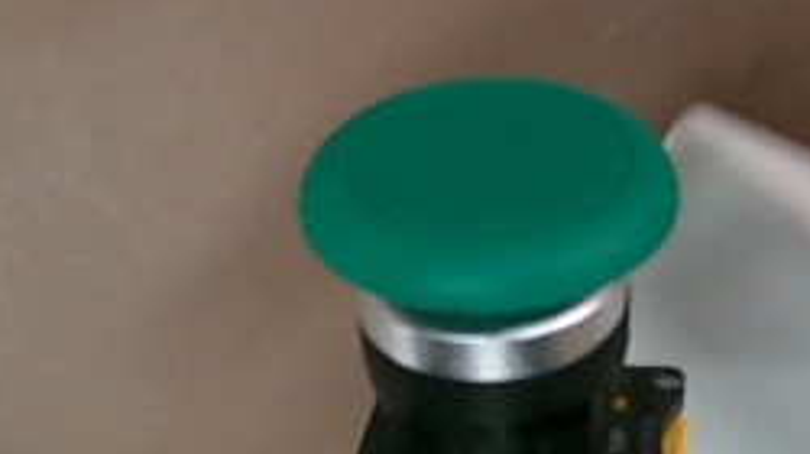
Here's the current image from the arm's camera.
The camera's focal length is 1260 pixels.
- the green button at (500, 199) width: 0.037 m
